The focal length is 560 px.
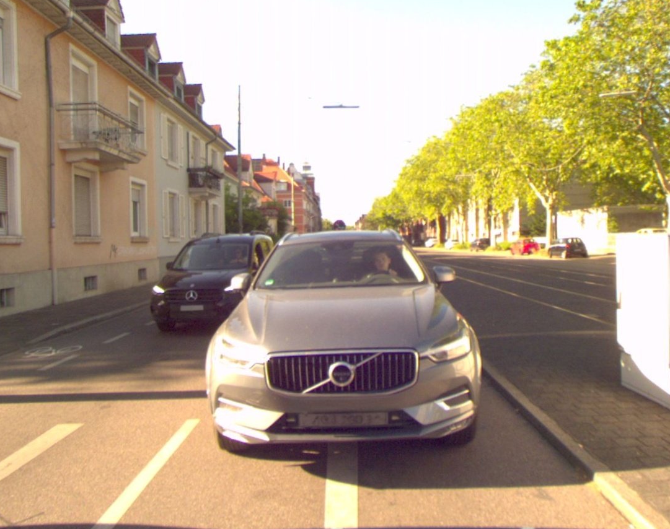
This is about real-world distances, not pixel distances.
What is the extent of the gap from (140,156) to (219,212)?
12.9 m

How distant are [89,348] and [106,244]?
842 cm

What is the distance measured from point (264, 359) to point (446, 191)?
71.0 meters

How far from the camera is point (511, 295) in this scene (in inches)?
571

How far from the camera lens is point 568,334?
8.74 meters

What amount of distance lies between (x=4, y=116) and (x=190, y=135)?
14956 mm

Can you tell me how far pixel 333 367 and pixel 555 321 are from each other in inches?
301

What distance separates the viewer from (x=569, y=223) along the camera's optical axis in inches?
2004

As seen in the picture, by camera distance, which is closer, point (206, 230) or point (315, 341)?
point (315, 341)

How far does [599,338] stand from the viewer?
830 centimetres

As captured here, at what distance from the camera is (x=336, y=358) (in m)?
3.51

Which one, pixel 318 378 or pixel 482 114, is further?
pixel 482 114

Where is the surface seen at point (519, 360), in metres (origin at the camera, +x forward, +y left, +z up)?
(7.16, -2.32, -1.20)

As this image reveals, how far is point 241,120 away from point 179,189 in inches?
583

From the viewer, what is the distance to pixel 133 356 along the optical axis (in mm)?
8819

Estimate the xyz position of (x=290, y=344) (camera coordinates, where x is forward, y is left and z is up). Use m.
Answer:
(3.72, 0.29, -0.52)

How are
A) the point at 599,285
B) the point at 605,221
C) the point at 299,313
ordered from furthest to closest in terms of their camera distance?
the point at 605,221, the point at 599,285, the point at 299,313

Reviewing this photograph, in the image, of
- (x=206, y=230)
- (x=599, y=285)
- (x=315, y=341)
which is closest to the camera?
(x=315, y=341)

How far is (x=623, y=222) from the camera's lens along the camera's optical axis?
4342 cm

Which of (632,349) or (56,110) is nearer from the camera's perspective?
(632,349)

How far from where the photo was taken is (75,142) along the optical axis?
51.9 feet

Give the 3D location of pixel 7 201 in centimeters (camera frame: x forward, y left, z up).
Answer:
(1250, 726, 141)

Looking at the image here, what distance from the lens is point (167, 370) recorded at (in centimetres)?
773
